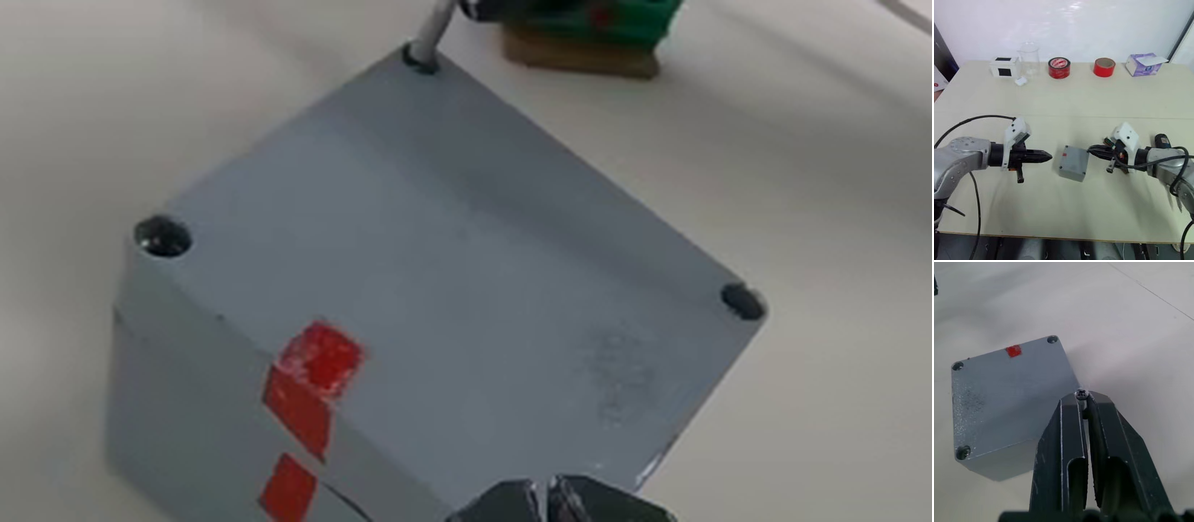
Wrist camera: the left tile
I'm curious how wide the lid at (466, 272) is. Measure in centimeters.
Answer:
~7.5 centimeters
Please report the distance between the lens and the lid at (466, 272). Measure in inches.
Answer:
~6.7 inches
